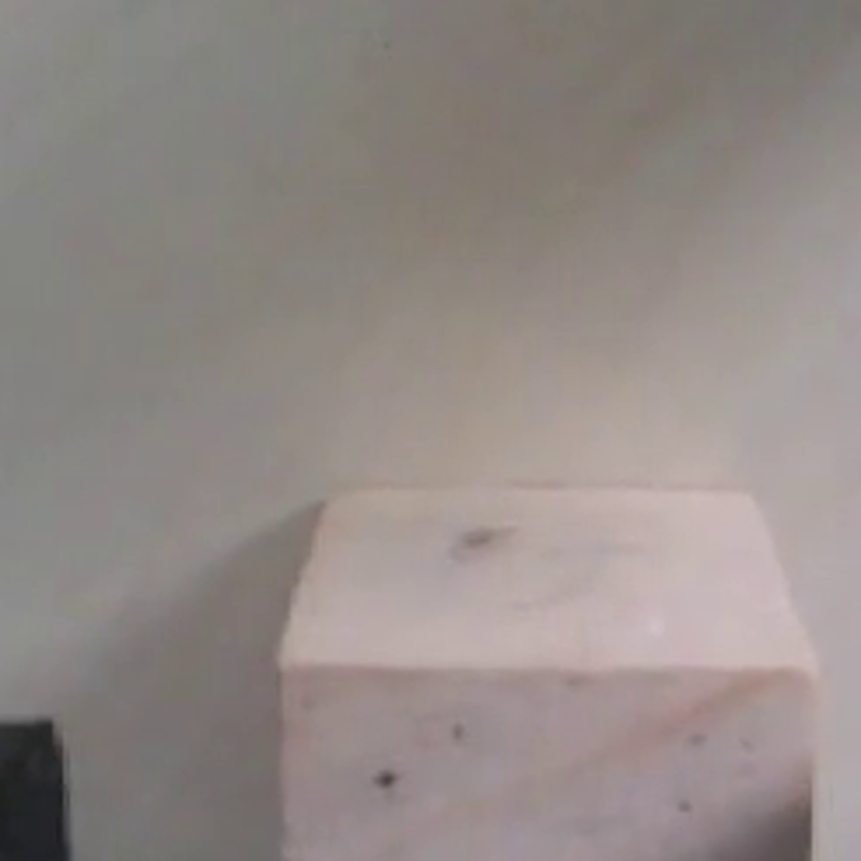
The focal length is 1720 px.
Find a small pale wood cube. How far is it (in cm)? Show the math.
Pixel: (551, 687)
Endpoints: (285, 803), (810, 803)
Span in the image = 810 − 285 = 525 px
Physical span ≈ 3.9 cm
Distance from the camera = focal length × physical span ÷ span in the image = 1720 × 3.9 ÷ 525 = 12.8 cm
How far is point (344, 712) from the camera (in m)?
0.126
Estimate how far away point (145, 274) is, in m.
0.158
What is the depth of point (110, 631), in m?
0.167
